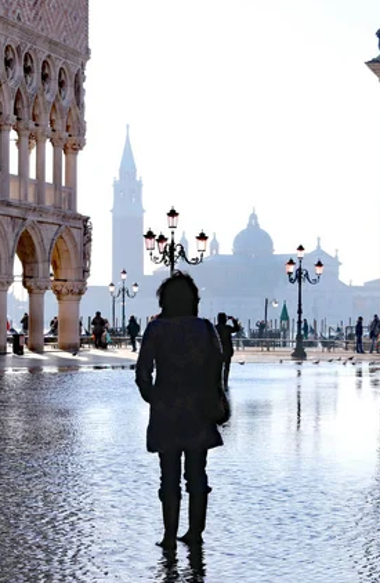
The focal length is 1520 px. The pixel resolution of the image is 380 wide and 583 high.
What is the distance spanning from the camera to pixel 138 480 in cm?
1105

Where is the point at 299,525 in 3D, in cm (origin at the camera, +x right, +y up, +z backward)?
(62, -134, -871)

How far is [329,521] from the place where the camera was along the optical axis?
8.87 metres

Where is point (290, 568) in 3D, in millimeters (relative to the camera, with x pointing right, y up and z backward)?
(475, -1304, -7157)

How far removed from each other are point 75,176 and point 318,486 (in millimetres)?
37900

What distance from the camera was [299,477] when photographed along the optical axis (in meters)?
11.3

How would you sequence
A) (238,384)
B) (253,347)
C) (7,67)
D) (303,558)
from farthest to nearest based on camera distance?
1. (253,347)
2. (7,67)
3. (238,384)
4. (303,558)

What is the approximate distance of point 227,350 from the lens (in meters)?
24.7

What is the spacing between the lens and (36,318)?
46.5m

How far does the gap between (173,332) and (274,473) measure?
4.14 m

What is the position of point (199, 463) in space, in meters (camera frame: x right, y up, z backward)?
(0.05, -0.87, -7.67)

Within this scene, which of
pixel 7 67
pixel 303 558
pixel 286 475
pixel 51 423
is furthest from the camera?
pixel 7 67

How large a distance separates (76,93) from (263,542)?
40.8 meters

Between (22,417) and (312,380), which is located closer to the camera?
(22,417)

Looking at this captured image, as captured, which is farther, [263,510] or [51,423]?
[51,423]

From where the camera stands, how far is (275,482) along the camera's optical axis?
10.9 metres

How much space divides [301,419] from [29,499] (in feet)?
27.6

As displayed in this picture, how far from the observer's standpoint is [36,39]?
44.9m

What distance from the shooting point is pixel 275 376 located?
3214cm

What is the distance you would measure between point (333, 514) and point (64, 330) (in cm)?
3981

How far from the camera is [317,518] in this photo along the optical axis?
899cm

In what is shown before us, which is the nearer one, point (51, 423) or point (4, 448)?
point (4, 448)

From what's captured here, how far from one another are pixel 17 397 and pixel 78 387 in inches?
147
